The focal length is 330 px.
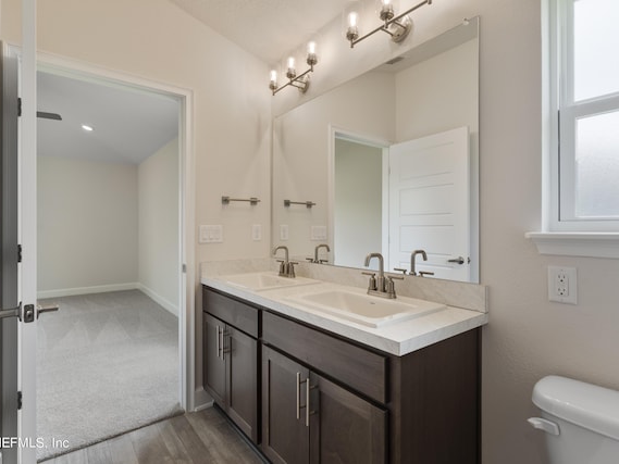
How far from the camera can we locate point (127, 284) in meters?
5.78

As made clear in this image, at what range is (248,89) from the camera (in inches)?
95.8

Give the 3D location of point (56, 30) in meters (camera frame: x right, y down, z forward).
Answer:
(-1.36, -1.08, 1.69)

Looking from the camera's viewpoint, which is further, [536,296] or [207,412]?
[207,412]

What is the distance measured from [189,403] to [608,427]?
2.11 meters

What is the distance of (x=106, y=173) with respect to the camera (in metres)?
5.52

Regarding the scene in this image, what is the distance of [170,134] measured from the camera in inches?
165

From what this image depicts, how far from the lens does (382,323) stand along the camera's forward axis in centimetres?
113

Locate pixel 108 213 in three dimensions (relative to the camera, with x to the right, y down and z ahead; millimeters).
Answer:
(-3531, -325, 5570)

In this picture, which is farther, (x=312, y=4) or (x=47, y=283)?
(x=47, y=283)

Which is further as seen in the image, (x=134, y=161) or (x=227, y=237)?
(x=134, y=161)

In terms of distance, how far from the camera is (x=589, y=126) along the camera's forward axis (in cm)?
117

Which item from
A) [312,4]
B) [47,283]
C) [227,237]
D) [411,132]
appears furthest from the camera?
[47,283]

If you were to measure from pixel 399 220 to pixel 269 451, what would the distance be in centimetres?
130

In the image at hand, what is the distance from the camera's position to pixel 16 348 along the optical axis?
123 cm

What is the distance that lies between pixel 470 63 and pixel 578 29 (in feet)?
1.12

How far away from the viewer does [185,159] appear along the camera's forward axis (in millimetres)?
2133

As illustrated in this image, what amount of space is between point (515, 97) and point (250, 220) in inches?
69.3

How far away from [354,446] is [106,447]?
1.48 metres

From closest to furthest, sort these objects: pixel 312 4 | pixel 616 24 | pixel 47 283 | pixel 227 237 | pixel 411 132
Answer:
pixel 616 24
pixel 411 132
pixel 312 4
pixel 227 237
pixel 47 283

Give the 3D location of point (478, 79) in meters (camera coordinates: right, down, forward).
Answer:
(0.69, -0.62, 1.36)

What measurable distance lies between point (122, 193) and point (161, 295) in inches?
85.4

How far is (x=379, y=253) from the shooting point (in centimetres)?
173
